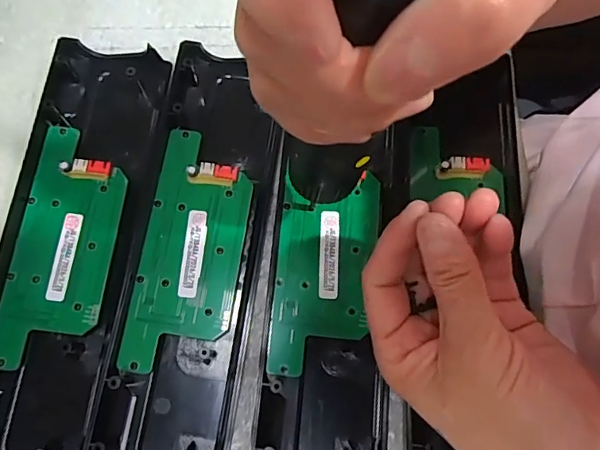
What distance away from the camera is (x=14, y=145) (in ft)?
0.919

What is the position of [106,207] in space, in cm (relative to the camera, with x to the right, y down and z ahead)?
(-11.0, -1.0, 26.6)

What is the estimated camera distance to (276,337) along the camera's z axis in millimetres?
249

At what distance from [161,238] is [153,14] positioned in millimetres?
158

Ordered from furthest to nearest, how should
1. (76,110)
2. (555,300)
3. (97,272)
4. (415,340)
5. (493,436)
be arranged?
(76,110) → (97,272) → (555,300) → (415,340) → (493,436)

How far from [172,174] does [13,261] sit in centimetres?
9.9

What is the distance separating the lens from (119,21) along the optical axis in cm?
31.0

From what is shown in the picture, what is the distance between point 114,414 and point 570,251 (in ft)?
0.767

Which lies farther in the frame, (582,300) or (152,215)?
(152,215)

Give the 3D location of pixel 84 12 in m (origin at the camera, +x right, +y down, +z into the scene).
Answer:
(-0.144, -0.142, 0.311)

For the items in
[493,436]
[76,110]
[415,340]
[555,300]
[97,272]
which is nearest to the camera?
[493,436]

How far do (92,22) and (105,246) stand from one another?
0.157 meters

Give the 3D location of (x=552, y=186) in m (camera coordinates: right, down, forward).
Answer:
(0.138, -0.021, 0.268)

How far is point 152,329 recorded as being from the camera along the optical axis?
24.9 centimetres

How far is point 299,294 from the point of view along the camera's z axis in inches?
10.12

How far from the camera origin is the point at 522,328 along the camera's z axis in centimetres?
20.7

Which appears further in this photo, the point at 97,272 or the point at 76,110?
the point at 76,110

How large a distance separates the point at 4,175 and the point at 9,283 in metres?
0.069

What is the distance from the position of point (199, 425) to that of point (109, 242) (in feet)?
0.361

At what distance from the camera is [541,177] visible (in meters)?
0.274

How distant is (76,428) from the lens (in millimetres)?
244

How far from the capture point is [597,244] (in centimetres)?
21.7

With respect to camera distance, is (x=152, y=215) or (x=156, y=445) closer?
(x=156, y=445)
